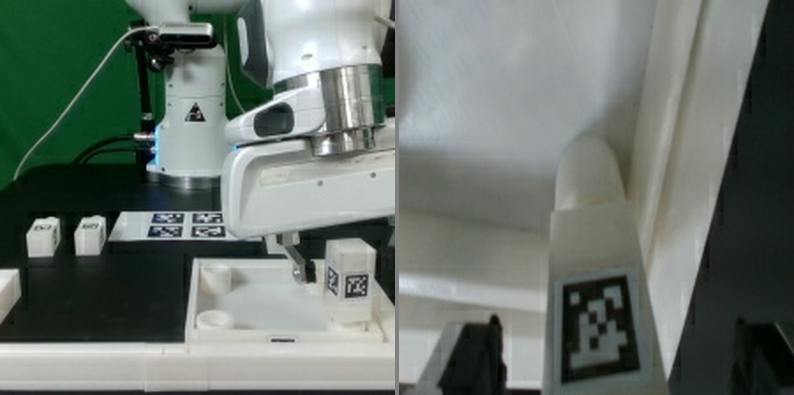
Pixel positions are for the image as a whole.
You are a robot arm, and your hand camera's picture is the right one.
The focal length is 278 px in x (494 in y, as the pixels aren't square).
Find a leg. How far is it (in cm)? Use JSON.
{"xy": [597, 265], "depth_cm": 9.3}
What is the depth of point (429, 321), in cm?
13.0
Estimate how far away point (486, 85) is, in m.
0.13
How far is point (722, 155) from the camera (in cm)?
11.8
